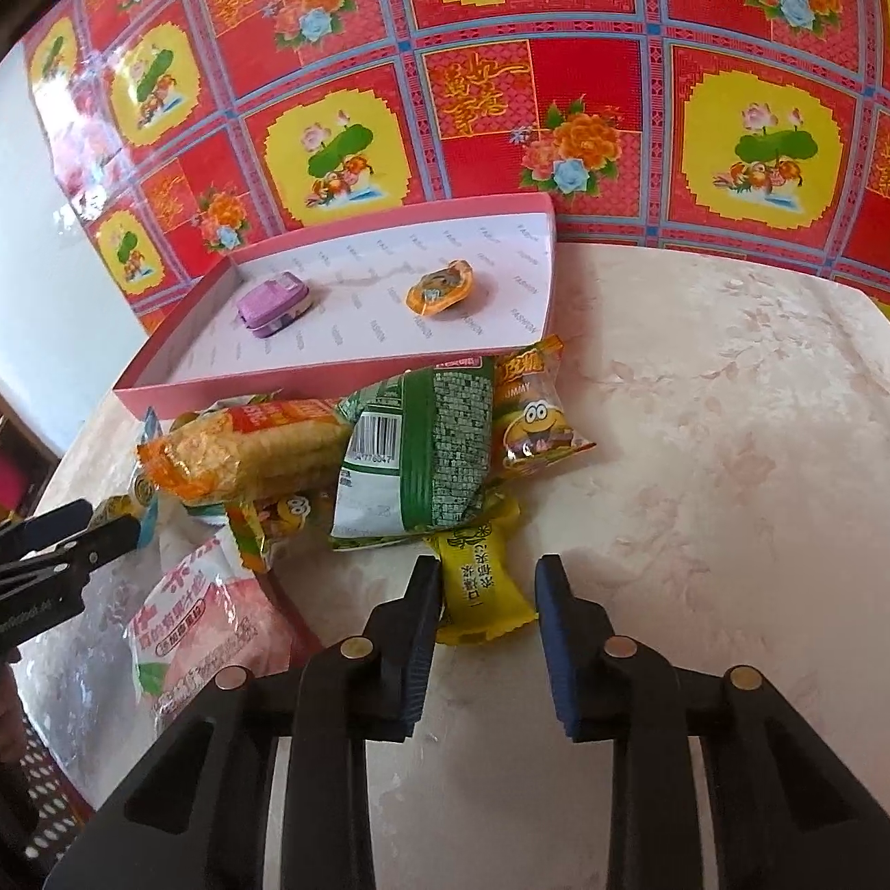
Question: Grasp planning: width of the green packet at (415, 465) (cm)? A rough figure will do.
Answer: 4 centimetres

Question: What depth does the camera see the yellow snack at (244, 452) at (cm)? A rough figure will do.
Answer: 11 centimetres

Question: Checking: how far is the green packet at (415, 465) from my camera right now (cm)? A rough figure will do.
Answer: 11 centimetres

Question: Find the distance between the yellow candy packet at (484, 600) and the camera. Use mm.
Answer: 113 millimetres

